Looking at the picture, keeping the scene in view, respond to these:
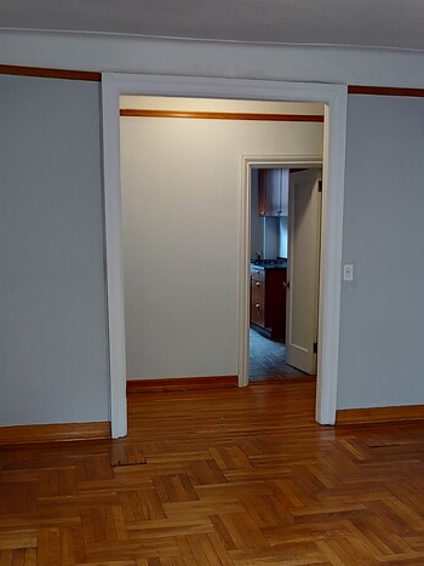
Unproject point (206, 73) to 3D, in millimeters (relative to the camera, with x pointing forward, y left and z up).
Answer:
(4691, 29, 1267)

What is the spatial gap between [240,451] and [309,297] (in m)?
2.53

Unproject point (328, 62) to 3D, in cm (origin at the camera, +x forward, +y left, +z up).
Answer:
(485, -75, 139)

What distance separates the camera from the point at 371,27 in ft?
13.8

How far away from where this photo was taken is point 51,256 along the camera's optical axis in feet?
15.2

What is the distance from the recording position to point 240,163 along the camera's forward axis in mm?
6278

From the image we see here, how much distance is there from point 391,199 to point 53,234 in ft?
7.31

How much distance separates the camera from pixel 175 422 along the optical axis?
524 centimetres

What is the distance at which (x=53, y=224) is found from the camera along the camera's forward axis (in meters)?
4.62

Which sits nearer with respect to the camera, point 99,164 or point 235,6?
point 235,6

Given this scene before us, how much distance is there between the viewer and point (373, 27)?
4.22 m

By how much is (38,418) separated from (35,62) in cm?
214

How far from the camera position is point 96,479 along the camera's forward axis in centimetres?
404

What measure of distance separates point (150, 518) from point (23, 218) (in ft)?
6.67

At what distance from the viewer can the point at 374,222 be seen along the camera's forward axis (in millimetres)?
5019

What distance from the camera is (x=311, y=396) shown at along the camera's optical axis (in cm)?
594

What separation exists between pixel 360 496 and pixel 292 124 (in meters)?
3.56

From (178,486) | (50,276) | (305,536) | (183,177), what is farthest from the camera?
(183,177)

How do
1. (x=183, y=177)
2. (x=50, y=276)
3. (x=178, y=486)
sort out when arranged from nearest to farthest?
(x=178, y=486), (x=50, y=276), (x=183, y=177)

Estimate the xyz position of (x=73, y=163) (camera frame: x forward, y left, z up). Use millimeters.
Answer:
(4617, 834, 714)

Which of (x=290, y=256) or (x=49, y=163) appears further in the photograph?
(x=290, y=256)

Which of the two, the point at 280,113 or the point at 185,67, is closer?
the point at 185,67

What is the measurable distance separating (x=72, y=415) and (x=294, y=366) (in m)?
2.95
